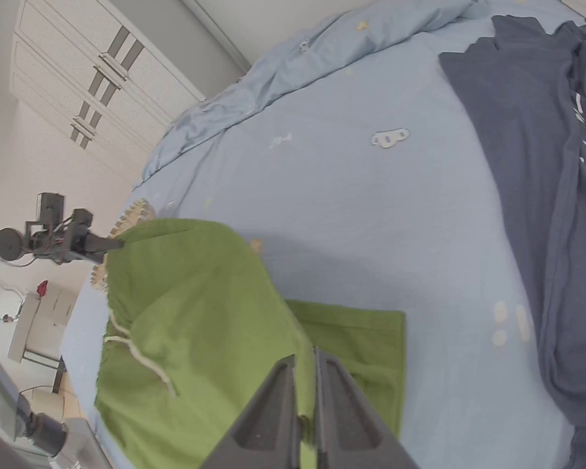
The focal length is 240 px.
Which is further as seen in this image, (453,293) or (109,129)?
(109,129)

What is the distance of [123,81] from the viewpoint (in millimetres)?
1145

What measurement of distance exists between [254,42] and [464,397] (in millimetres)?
1882

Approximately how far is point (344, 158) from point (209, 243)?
208 millimetres

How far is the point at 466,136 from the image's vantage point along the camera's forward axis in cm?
22.1

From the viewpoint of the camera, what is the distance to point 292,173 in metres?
0.37

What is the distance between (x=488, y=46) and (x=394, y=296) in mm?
414

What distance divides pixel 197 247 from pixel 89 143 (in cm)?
235.9

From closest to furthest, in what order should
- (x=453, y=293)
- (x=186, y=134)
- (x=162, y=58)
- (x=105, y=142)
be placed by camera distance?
(x=453, y=293)
(x=186, y=134)
(x=162, y=58)
(x=105, y=142)

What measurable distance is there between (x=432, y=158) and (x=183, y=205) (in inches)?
21.39

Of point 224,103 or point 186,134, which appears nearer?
point 224,103

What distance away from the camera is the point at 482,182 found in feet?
0.62

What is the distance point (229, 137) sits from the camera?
64.2cm

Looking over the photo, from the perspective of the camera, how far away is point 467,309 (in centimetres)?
15.0

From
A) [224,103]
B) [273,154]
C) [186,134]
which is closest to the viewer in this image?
[273,154]

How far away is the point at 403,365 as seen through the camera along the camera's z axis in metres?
0.15

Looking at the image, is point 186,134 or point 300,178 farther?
point 186,134

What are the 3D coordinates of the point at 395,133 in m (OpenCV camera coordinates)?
(0.134, -0.133, 0.286)

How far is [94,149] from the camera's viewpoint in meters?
1.75

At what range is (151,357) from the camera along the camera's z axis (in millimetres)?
234

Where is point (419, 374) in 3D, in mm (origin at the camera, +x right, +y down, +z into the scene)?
(93, 103, 147)

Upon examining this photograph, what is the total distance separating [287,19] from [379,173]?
5.068 feet

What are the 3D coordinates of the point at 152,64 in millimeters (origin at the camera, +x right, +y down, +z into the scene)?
(-788, -945, 1051)
